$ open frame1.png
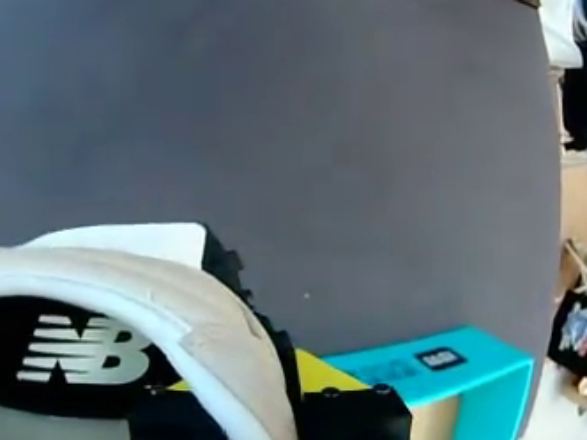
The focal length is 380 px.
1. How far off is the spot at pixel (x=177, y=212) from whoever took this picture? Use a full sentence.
Looking through the camera, the spot at pixel (x=177, y=212) is about 40.5 centimeters away.
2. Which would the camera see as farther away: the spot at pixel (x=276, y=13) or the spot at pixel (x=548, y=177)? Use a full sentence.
Ranking the spot at pixel (x=276, y=13) and the spot at pixel (x=548, y=177) by depth, the farther comes out as the spot at pixel (x=548, y=177).
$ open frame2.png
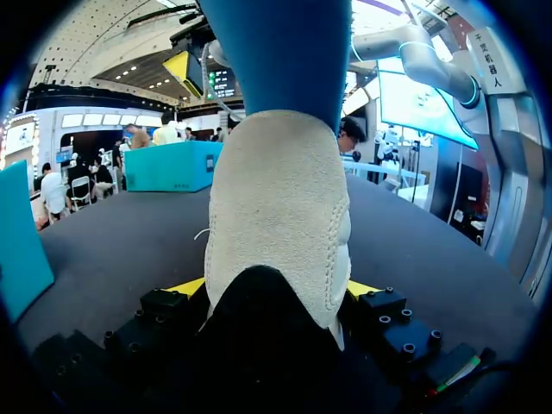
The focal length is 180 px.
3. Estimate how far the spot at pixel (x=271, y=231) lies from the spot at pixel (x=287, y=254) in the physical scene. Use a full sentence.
Between the spot at pixel (x=287, y=254) and the spot at pixel (x=271, y=231), the distance is 1.0 centimeters.
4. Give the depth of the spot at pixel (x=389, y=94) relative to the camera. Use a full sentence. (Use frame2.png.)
Along the camera's viewing axis, the spot at pixel (x=389, y=94) is 100.0 centimeters out.
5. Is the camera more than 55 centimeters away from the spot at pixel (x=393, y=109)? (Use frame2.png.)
Yes
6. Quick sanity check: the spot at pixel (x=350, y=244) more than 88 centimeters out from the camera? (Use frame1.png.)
No
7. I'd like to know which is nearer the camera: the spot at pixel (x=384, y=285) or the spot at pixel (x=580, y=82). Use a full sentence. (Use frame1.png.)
Between the spot at pixel (x=384, y=285) and the spot at pixel (x=580, y=82), the one that comes first in depth is the spot at pixel (x=384, y=285).
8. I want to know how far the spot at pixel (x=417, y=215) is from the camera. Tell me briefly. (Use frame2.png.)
The spot at pixel (x=417, y=215) sits 34.4 centimeters from the camera.
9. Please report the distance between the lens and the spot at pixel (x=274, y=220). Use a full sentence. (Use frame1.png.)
The spot at pixel (x=274, y=220) has a depth from the camera of 43.2 centimeters.
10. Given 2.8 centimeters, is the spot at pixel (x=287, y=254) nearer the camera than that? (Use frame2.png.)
No
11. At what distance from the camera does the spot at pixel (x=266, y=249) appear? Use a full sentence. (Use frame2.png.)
The distance from the camera to the spot at pixel (x=266, y=249) is 6.7 centimeters.
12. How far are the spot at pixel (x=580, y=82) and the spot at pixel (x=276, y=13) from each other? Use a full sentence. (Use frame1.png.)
The spot at pixel (x=580, y=82) and the spot at pixel (x=276, y=13) are 114.6 centimeters apart.
